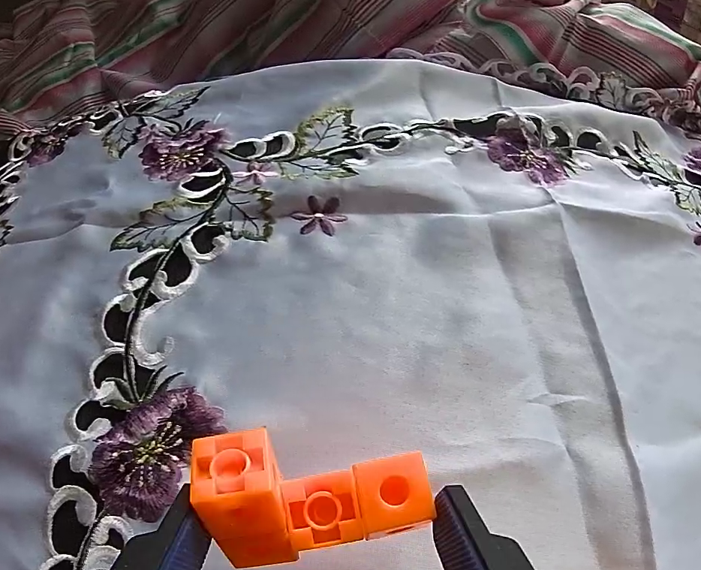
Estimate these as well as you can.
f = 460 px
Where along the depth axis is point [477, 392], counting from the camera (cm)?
Around 17.8 cm.
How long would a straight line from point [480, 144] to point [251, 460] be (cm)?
Around 25.9 cm.
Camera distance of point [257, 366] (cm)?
Around 18.5 cm.
